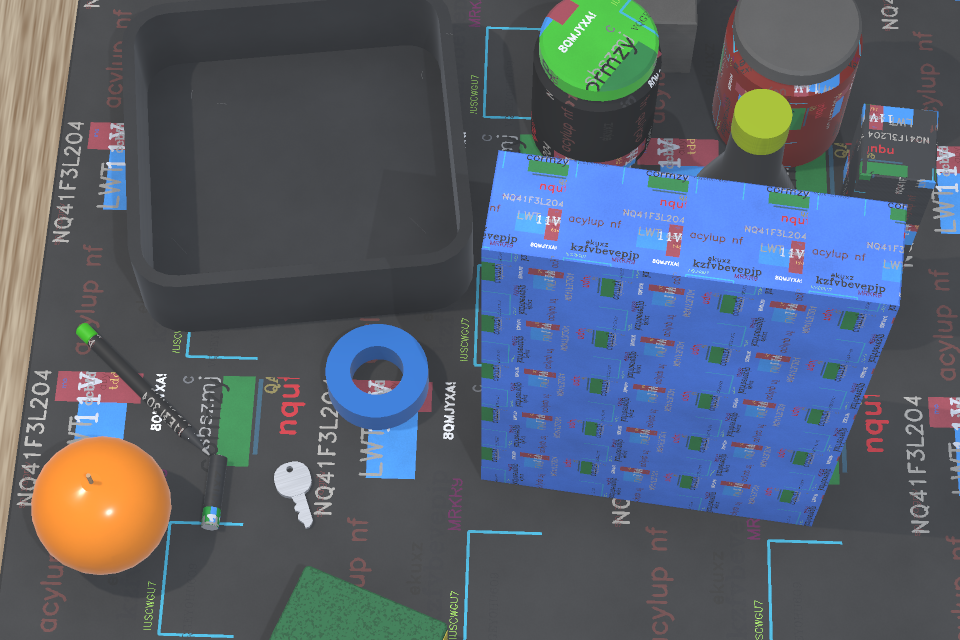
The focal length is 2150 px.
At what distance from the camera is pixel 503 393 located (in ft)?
3.780

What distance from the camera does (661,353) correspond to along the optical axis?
1.077 meters

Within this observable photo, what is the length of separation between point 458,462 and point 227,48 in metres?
0.318

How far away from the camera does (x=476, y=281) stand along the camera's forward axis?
1.328 m

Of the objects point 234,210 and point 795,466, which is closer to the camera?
point 795,466

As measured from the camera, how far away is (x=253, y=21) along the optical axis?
1358 millimetres

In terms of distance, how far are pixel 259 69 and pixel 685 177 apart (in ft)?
1.481

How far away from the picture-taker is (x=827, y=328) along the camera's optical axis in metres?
1.025

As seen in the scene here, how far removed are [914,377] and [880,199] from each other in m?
0.178

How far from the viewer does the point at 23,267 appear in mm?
2133

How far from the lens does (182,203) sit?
134.8cm

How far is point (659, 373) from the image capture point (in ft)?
3.606

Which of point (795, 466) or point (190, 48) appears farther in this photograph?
point (190, 48)

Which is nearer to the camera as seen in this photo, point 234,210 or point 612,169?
point 612,169

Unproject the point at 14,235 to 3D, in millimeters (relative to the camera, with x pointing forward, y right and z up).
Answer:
(2148, -466, 85)

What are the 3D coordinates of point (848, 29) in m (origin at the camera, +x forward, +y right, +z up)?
(1.276, 0.219, 0.173)

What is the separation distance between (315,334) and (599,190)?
34.0 centimetres

